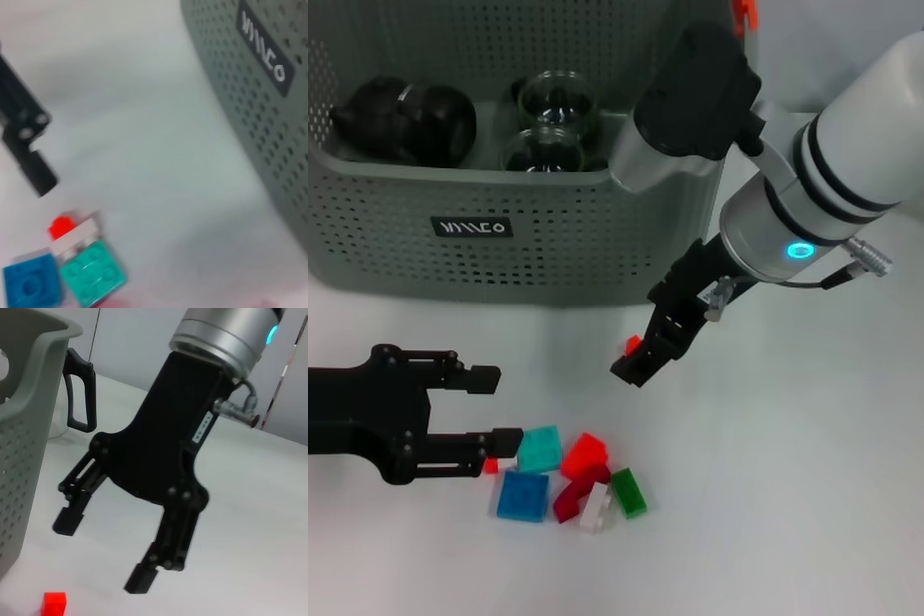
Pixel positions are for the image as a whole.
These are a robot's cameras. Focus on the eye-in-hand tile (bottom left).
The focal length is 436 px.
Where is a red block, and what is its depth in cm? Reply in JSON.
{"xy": [54, 603], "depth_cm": 30.9}
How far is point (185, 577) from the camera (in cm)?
39.4
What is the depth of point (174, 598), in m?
0.365
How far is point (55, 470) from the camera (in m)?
0.514
